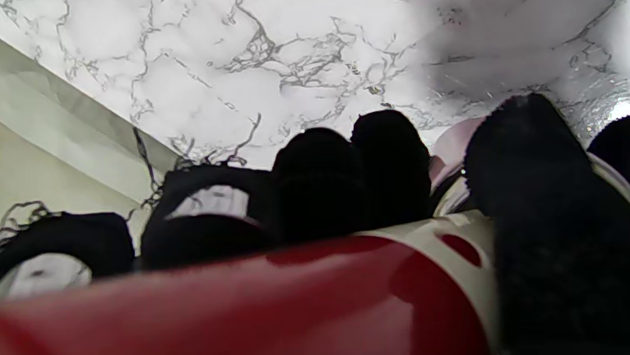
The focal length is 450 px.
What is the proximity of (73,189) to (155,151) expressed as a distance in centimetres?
12.4

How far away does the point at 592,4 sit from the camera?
25.7cm

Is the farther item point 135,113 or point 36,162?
point 36,162

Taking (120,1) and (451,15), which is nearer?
(451,15)

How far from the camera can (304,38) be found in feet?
1.054

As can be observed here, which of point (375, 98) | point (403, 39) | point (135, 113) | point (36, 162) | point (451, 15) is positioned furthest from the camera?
point (36, 162)

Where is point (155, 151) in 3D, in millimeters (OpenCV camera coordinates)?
(-240, -39, 662)

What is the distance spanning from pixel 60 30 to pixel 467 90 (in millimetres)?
334

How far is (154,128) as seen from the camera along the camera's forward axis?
0.497 meters

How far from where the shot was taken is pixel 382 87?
1.183 ft

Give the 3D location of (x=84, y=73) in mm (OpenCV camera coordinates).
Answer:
(-221, -99, 415)

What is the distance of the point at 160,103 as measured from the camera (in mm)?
441

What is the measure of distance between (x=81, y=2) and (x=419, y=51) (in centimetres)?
25.3

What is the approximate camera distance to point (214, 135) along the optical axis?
487 mm

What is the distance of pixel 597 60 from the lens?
297 mm

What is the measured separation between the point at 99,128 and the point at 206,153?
181mm

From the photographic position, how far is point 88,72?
1.347 ft

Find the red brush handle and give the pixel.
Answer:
(194, 343)
